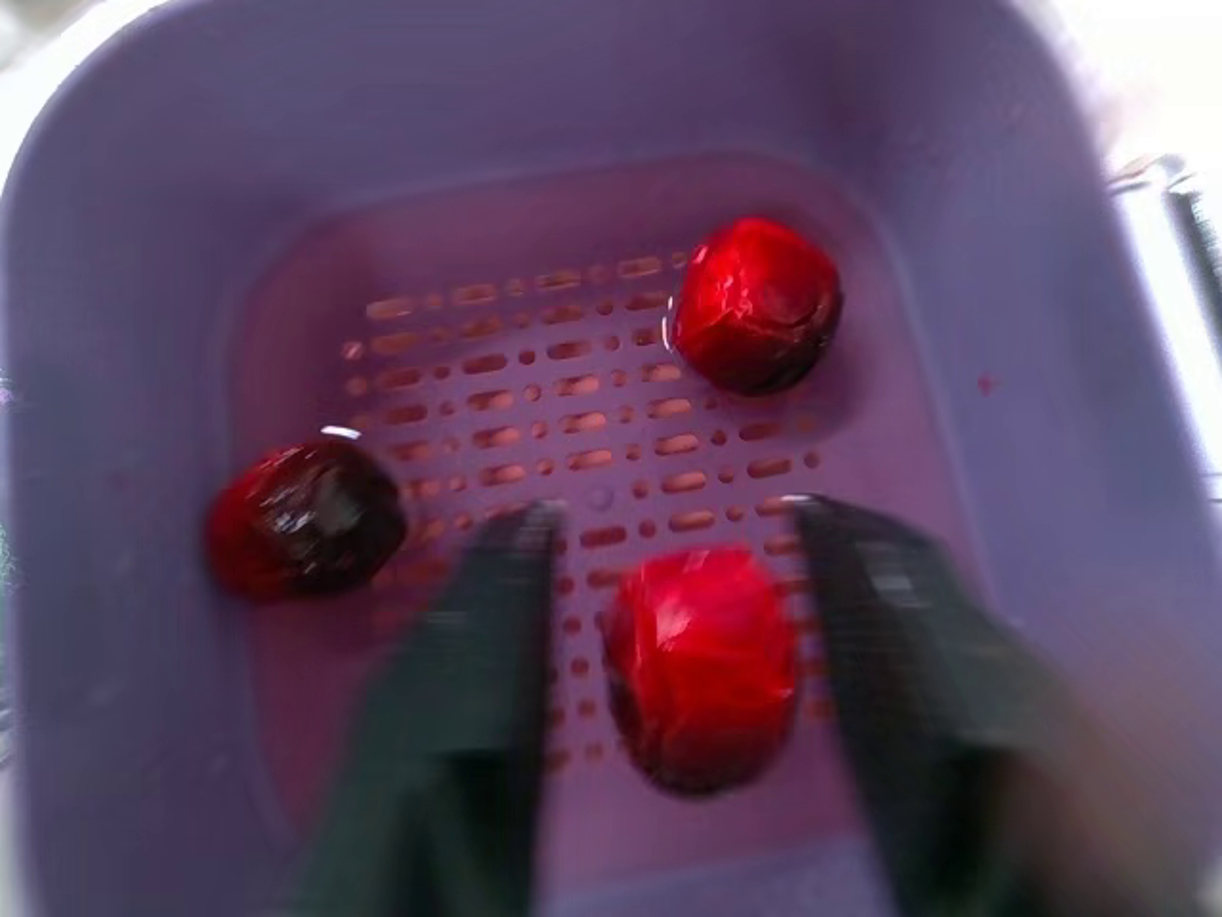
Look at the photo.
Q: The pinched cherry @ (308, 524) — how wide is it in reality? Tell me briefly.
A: The real width of the pinched cherry @ (308, 524) is roughly 0.033 m.
